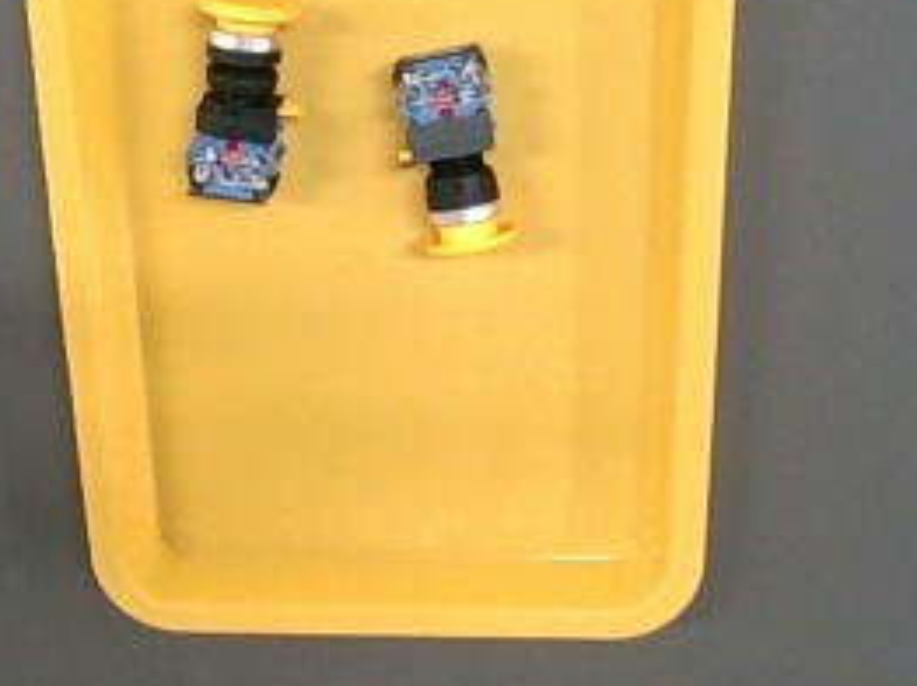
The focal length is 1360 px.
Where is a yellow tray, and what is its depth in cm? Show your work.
Position in the image: (355, 435)
Edge pixels: (54, 225), (719, 225)
Apparent size = 719 − 54 = 665 px
Actual size ≈ 26.5 cm
Depth = focal length × actual size / apparent size = 1360 × 26.5 / 665 = 54.2 cm
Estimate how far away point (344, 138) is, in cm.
55.6
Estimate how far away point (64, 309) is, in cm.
57.5
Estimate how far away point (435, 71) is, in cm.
51.6
